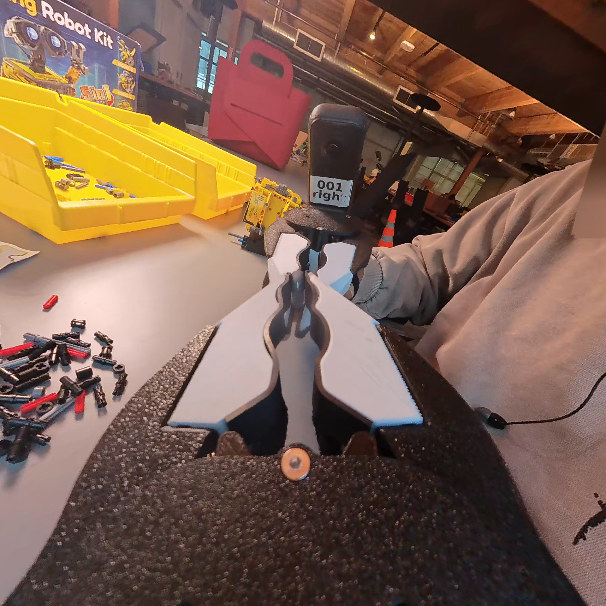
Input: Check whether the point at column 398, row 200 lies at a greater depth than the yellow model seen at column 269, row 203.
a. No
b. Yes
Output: b
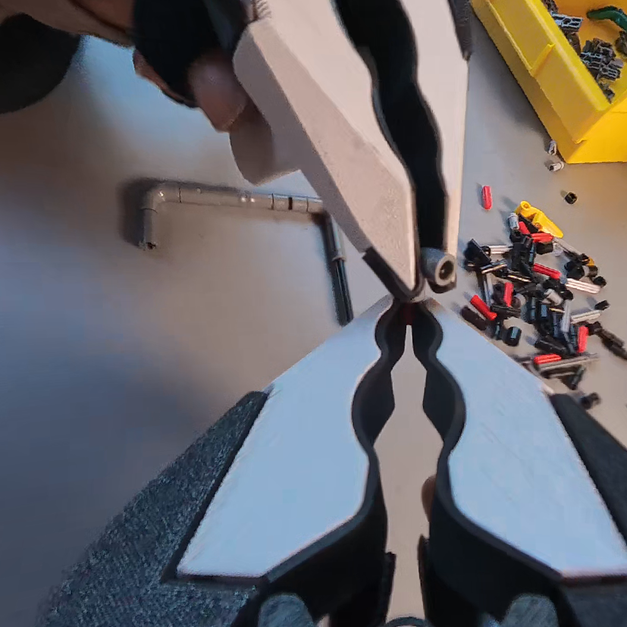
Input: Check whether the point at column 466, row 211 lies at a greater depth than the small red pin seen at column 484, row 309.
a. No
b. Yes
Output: b
